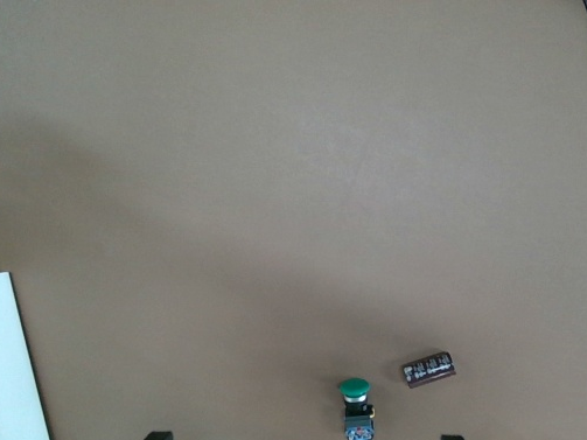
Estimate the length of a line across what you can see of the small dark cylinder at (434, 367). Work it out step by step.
Actual span ≈ 6.4 cm
Edges: (403, 377), (452, 362)
Apparent span = sqrt((452 - 403)^2 + (377 - 362)^2) = 51 px
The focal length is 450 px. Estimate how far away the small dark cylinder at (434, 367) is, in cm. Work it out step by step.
Depth = focal length * actual span / apparent span = 450 * 6.4 / 51 = 56.5 cm
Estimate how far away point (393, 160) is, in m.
0.549
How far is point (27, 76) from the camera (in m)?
0.549
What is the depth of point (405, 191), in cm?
55.4
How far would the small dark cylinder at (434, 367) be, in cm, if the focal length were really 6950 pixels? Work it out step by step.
Depth = focal length * actual span / apparent span = 6950 * 6.4 / 51 = 872.2 cm
